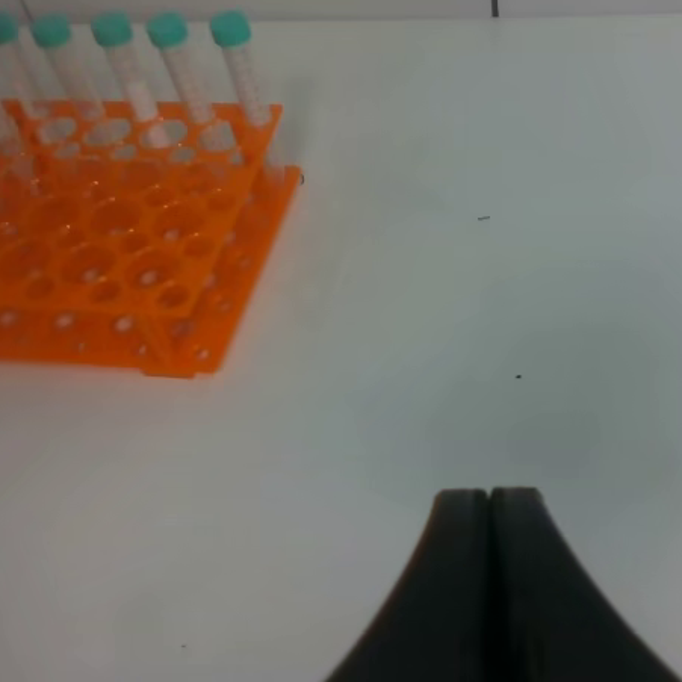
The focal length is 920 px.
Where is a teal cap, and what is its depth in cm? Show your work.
Location: (230, 24)
Edges: (212, 34), (248, 22)
Span in the image = sqrt((248 - 212)**2 + (34 - 22)**2) = 38 px
True span ~ 2.0 cm
Depth = focal length * true span / span in the image = 920 * 2.0 / 38 = 48.4 cm
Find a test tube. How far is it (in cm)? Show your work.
Location: (167, 27)
Edges: (160, 16), (226, 148)
Span in the image = sqrt((226 - 160)**2 + (148 - 16)**2) = 148 px
True span ~ 8.0 cm
Depth = focal length * true span / span in the image = 920 * 8.0 / 148 = 49.7 cm
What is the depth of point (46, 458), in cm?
46.7
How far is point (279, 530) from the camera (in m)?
0.430
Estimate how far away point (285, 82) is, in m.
0.671
